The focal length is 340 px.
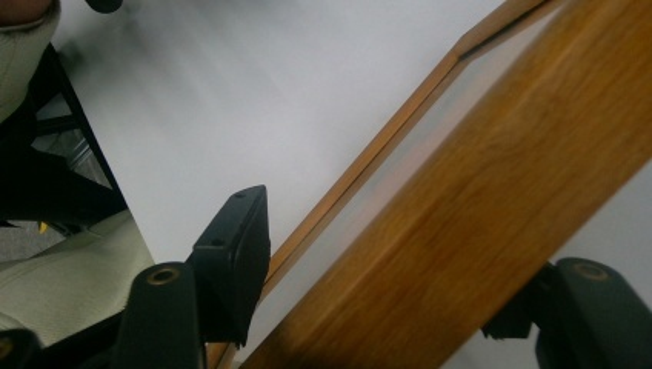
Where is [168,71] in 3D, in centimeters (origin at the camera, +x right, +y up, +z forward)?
(-11.0, 7.9, 23.4)

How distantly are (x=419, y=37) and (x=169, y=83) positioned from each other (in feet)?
0.55

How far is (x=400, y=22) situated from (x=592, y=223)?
0.430 ft

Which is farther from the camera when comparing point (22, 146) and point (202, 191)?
point (22, 146)

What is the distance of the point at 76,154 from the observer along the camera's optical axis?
1.15m

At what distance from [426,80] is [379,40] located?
0.05 m

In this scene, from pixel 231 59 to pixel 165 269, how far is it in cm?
18.0

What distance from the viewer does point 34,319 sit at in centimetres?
23.0

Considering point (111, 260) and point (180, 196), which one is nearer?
point (180, 196)

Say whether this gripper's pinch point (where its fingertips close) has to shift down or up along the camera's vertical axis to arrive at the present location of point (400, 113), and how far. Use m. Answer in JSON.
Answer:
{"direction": "up", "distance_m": 0.040}

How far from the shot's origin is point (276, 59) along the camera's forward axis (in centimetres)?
20.4

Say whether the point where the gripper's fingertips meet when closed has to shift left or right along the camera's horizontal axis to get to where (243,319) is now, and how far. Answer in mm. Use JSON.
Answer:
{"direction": "left", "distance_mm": 27}

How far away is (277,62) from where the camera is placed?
20.3 cm

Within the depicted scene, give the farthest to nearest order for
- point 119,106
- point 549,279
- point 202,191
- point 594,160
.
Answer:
point 119,106 > point 202,191 > point 549,279 > point 594,160

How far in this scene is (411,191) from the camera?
0.05 m

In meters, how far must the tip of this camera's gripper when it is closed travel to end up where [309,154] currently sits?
0.08

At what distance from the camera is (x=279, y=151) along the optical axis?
193 millimetres

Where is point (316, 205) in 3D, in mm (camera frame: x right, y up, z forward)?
(-5, -11, 180)

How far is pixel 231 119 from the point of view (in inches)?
8.22

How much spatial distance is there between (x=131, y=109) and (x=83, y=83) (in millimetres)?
64

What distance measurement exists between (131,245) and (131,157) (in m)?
0.12

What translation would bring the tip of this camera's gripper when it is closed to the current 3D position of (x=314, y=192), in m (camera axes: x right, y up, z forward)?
(-0.015, 0.002, 0.069)

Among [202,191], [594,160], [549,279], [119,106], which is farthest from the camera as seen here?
[119,106]

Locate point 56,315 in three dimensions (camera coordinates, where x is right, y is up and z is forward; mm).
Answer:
(-188, -92, 231)

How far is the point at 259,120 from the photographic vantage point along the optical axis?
0.20 meters

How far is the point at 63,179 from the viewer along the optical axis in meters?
0.38

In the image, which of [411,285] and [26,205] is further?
[26,205]
